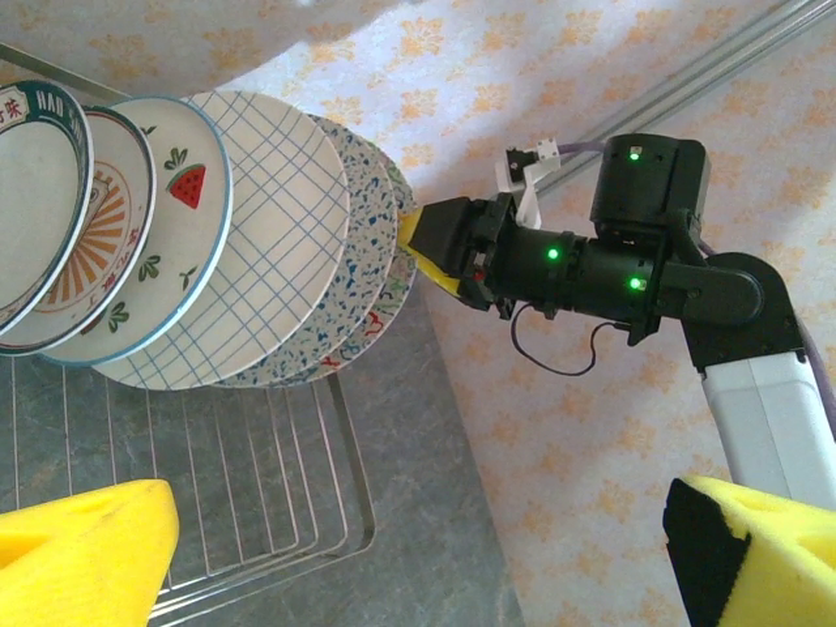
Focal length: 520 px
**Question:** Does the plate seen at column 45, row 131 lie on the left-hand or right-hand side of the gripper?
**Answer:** Left, judging by the image.

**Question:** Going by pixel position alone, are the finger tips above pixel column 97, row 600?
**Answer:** Yes.

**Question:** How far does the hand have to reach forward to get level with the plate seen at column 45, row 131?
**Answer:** Around 272 millimetres forward.

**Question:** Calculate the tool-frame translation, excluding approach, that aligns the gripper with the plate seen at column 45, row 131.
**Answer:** Shift 241 millimetres left and 36 millimetres up.

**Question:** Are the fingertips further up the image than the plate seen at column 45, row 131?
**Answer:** No.

